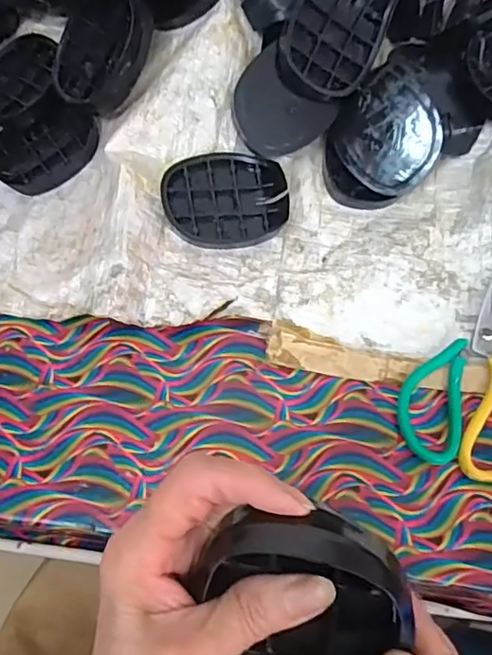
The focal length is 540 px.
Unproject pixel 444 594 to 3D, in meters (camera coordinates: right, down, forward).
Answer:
(0.165, 0.223, 0.440)

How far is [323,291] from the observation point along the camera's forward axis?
1.613 feet

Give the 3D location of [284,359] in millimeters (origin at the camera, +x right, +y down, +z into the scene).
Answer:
(33, 27, 455)

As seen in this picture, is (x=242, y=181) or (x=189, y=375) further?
(x=242, y=181)

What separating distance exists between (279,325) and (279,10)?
294 mm

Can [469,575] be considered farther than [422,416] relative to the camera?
No

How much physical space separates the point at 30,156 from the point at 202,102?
188 millimetres

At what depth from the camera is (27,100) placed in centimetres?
57.2

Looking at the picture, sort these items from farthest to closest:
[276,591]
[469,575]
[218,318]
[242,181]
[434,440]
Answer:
1. [242,181]
2. [218,318]
3. [434,440]
4. [469,575]
5. [276,591]

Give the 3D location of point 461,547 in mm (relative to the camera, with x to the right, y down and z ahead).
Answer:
(158, 162, 389)

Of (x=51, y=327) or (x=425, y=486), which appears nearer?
(x=425, y=486)

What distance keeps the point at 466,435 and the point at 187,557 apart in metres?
0.291

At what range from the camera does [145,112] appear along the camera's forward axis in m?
0.526

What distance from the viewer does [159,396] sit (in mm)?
451

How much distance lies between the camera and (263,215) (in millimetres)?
518

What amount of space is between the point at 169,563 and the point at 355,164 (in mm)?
425

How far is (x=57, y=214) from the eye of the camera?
1.779 feet

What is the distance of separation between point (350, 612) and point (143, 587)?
0.106 metres

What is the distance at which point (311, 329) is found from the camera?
0.481 m

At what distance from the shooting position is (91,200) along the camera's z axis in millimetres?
538

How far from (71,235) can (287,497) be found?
403 mm

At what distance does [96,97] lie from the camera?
528mm

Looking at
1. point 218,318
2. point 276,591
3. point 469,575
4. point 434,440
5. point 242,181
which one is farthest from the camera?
point 242,181
